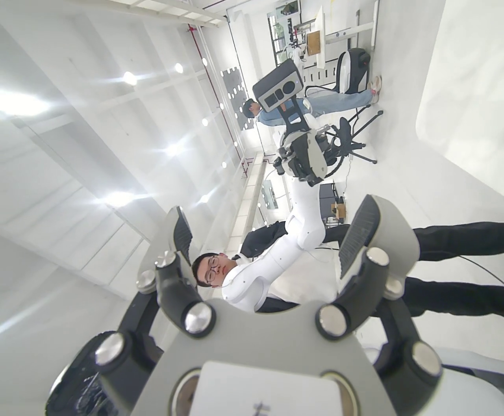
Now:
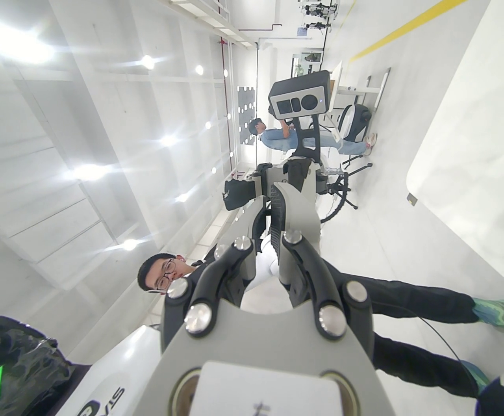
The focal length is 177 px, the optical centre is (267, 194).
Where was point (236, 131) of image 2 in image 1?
[233, 119]
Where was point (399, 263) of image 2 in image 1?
[432, 207]
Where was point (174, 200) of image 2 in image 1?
[198, 203]
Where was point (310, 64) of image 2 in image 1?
[288, 17]
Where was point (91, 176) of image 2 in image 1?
[122, 202]
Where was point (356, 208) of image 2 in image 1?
[375, 162]
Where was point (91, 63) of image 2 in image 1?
[82, 98]
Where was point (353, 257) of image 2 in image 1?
hidden
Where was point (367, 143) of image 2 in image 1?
[372, 90]
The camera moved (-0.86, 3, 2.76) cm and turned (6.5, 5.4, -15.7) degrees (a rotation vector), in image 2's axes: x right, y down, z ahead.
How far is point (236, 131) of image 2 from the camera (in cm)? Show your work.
Same point in image 1: (233, 119)
Lens distortion: small
Without the rotation = (233, 119) rotated by (-6.5, -5.4, 15.7) degrees = (236, 132)
Parallax in y = 132 - 131 = 1 px, too small to triangulate
Estimated depth ≈ 667.0 cm
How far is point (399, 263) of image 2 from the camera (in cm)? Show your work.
Same point in image 1: (432, 207)
Lens distortion: small
Without the rotation = (432, 207) rotated by (-6.5, -5.4, 15.7) degrees = (396, 266)
Parallax in x = 396 - 399 = -3 px, too small to triangulate
Estimated depth ≈ 149.2 cm
